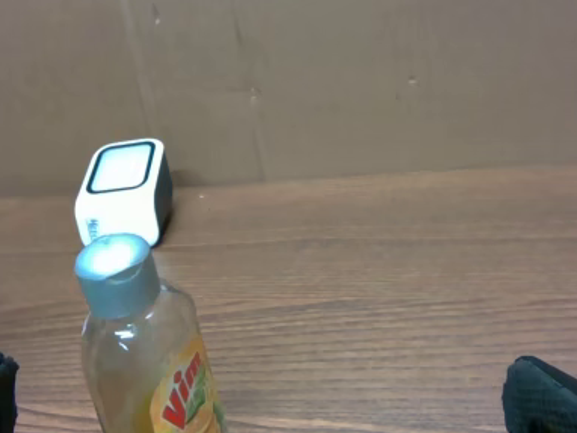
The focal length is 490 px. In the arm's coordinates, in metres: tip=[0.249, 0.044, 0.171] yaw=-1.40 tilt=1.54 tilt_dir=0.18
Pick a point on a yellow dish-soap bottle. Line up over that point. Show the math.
Yellow dish-soap bottle: at (151, 385)
Spot straight below the gripper: below the image
Offset right in the image ≈ -0.065 m
Offset up in the image ≈ 0.085 m
Image right, in the arm's axes = (cos(yaw), sin(yaw)) = (cos(-1.40), sin(-1.40)) = (0.170, -0.985)
Image up, in the arm's axes = (-sin(yaw), cos(yaw)) = (0.985, 0.170)
Move = offset right × image right + offset up × image up = -0.065 × (0.170, -0.985) + 0.085 × (0.985, 0.170) = (0.073, 0.078) m
Goal = tip + move = (0.249, 0.044) + (0.073, 0.078) = (0.322, 0.122) m
Length of the move = √(0.073² + 0.078²) = 0.107 m
Lined up before moving (within 0.02 m)? 0.107 ≥ 0.02, so no
